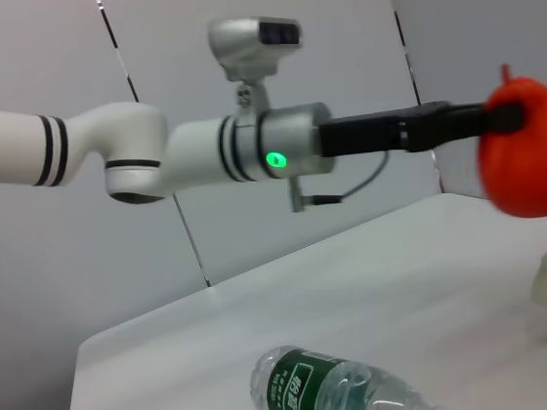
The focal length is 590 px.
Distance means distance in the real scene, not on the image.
The vector from point (368, 110) to point (365, 207) has a length of 150 mm.
The direct distance between point (211, 73) and the orange at pixel (534, 150) works out to 546 mm.
From the viewpoint of this photo, the orange at pixel (534, 150) is 387 mm away.
